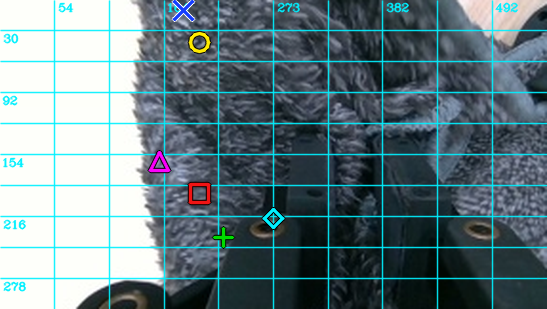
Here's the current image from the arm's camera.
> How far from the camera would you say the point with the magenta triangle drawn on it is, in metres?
In camera coordinates, the point with the magenta triangle drawn on it has a depth of 0.110 m.
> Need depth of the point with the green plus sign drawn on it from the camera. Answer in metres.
Measured from the camera, the point with the green plus sign drawn on it is 0.097 m away.
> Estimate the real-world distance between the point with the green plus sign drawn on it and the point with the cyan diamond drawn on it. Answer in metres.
Between the point with the green plus sign drawn on it and the point with the cyan diamond drawn on it, the distance is 0.027 m.
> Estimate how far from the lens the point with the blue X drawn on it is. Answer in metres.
The point with the blue X drawn on it sits 0.103 m from the camera.
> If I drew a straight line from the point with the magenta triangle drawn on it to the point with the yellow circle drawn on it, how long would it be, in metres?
The vector from the point with the magenta triangle drawn on it to the point with the yellow circle drawn on it has a length of 0.032 m.
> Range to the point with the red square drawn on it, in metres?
The z-distance from the camera to the point with the red square drawn on it is 0.102 m.
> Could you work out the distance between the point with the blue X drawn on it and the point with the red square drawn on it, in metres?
As the crow flies, the point with the blue X drawn on it to the point with the red square drawn on it is 0.045 m.
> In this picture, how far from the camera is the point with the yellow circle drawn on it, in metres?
The estimated depth of the point with the yellow circle drawn on it from the camera is 0.102 m.
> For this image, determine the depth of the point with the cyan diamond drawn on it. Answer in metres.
In camera coordinates, the point with the cyan diamond drawn on it has a depth of 0.074 m.
